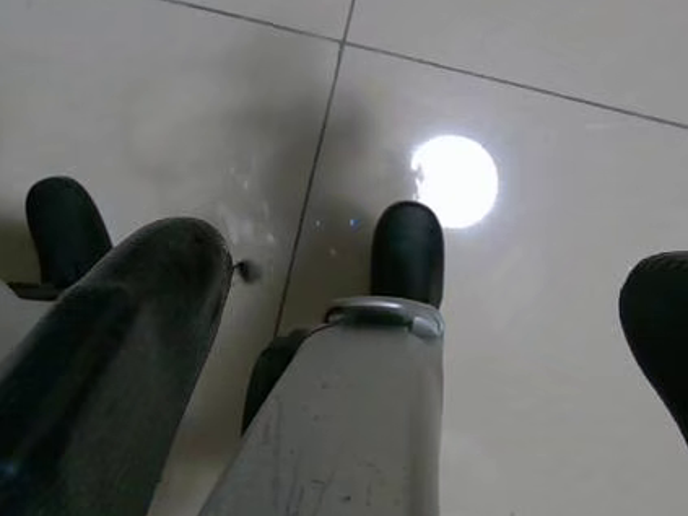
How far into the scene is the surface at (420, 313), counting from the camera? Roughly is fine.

32 centimetres.

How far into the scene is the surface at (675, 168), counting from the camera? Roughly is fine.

61 centimetres.

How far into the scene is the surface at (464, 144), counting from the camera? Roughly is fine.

63 centimetres.

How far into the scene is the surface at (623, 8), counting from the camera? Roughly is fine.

57 centimetres.

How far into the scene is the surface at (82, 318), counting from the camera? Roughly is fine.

7 centimetres.

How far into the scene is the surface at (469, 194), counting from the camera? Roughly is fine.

63 centimetres.

